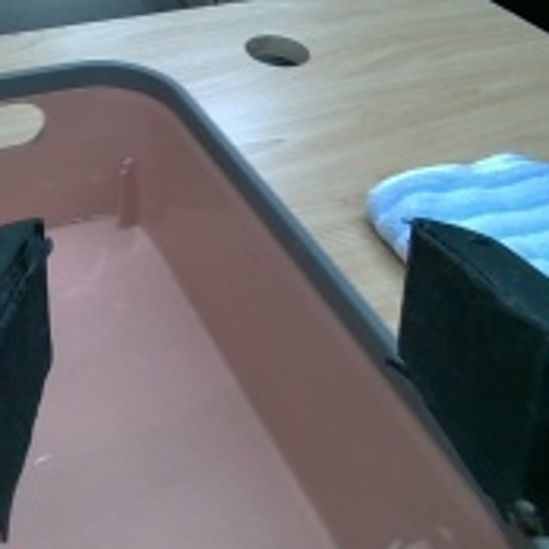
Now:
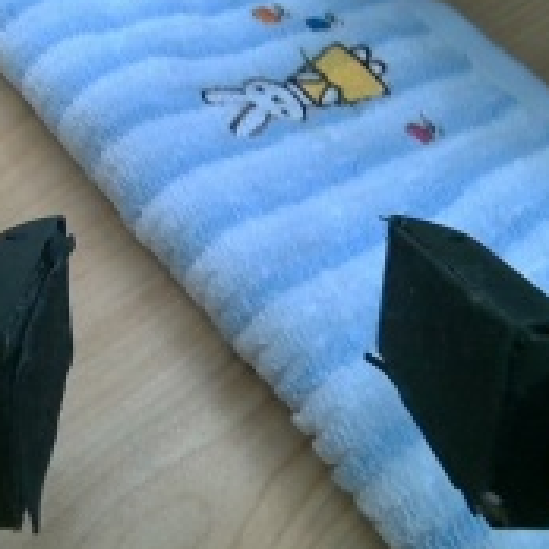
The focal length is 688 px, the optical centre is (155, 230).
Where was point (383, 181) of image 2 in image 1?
out of view
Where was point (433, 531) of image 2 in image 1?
out of view
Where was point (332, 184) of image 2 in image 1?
out of view
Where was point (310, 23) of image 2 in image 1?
out of view
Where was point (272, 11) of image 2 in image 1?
out of view
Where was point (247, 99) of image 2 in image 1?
out of view
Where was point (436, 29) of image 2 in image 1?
out of view
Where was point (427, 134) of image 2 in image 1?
out of view
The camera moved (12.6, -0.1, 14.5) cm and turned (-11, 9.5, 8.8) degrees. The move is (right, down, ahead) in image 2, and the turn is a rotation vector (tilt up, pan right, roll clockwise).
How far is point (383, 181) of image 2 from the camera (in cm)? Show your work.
In image 1: out of view, so can't triangulate
Estimated depth ≈ 17.3 cm
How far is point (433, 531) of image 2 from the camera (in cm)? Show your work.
In image 1: out of view, so can't triangulate
Estimated depth ≈ 12.3 cm
